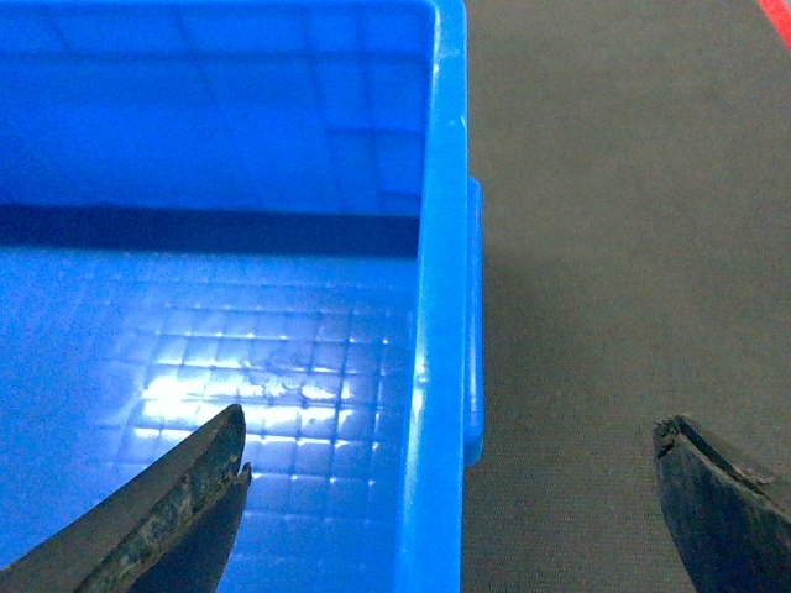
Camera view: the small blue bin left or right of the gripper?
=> Left
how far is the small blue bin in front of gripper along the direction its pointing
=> Approx. 11.0 inches
